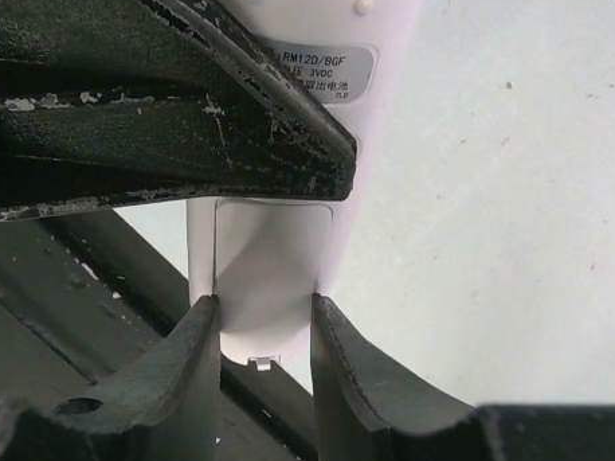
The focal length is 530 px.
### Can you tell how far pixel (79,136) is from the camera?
Close to 104 millimetres.

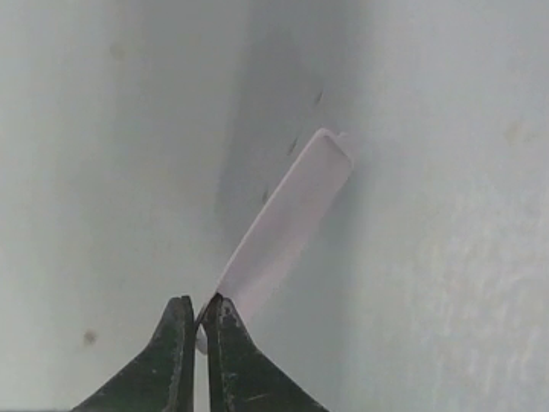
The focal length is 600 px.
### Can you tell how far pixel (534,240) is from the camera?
Close to 165 millimetres.

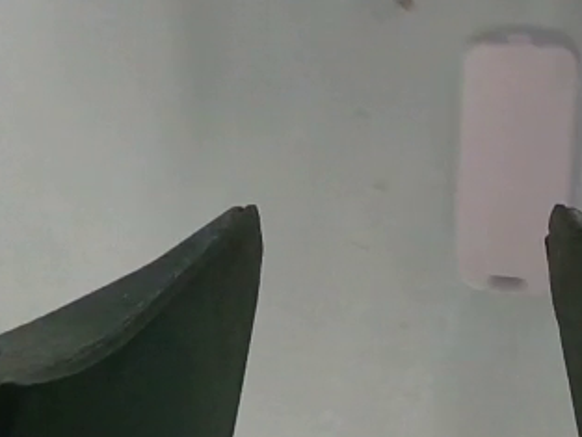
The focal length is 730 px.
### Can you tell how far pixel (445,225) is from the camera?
Close to 188 millimetres.

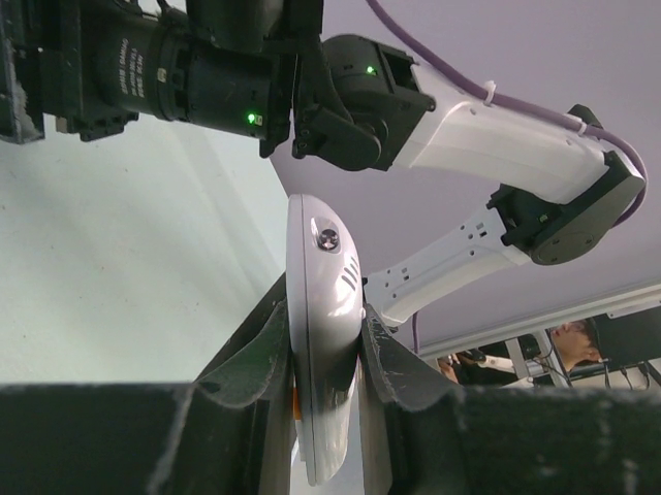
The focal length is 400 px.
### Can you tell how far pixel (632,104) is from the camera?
Close to 673 millimetres.

